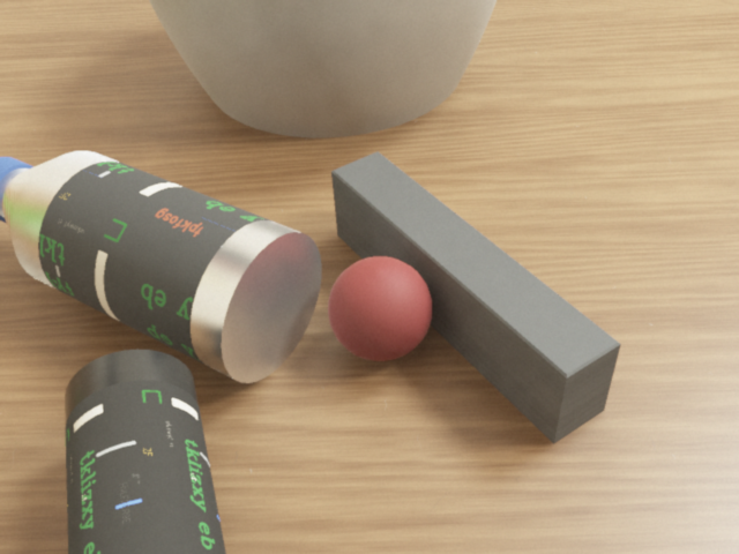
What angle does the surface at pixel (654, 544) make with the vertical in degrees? 90
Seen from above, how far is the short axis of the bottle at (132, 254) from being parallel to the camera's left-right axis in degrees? 55
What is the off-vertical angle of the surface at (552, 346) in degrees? 90
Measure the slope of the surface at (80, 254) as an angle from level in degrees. 58
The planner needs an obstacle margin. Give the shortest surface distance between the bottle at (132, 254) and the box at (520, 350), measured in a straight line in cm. 3
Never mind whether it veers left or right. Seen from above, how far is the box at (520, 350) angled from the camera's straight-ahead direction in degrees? 31
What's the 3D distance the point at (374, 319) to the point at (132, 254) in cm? 10
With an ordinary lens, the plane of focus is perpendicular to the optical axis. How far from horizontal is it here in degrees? 47
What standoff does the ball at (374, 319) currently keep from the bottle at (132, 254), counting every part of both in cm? 1
